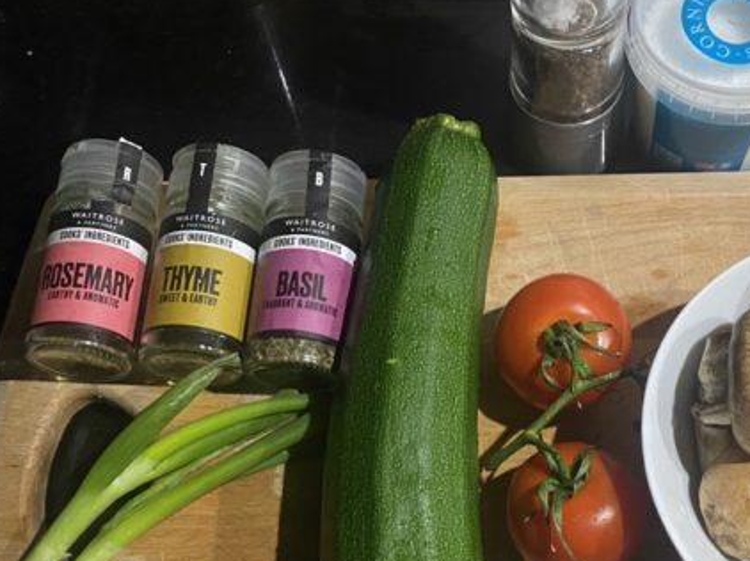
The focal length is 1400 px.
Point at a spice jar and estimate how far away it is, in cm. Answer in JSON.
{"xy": [95, 261], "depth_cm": 54.6}
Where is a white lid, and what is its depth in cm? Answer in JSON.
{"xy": [733, 27], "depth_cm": 54.8}
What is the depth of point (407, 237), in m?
0.529
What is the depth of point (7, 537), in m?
0.545
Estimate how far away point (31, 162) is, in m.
0.652
